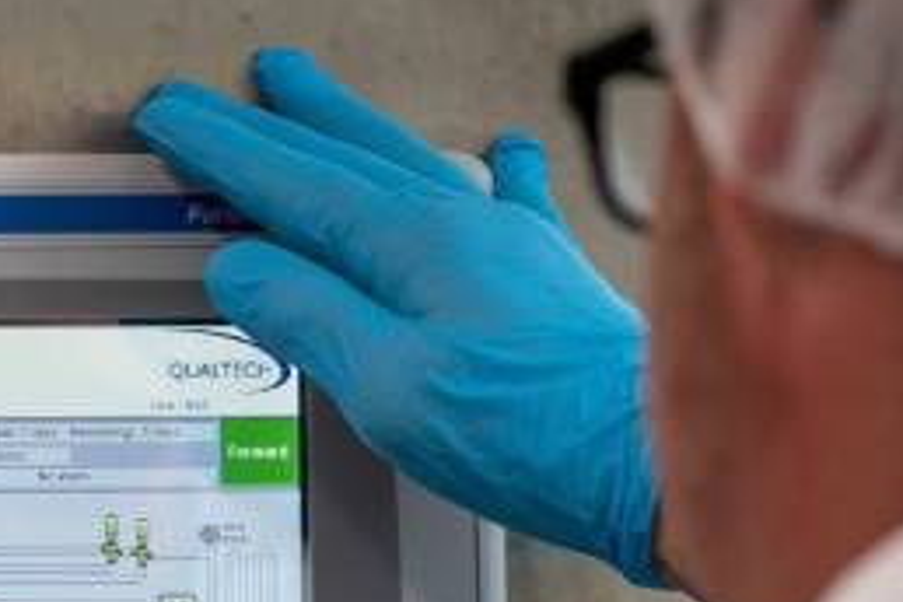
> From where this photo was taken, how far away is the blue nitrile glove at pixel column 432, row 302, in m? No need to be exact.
0.76
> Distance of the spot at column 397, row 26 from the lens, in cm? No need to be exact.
80
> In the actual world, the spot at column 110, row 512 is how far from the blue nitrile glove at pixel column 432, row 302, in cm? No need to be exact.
10
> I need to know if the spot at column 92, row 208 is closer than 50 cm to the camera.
No.
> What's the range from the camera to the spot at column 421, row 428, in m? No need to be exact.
0.76
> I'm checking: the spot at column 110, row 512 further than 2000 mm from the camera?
No.
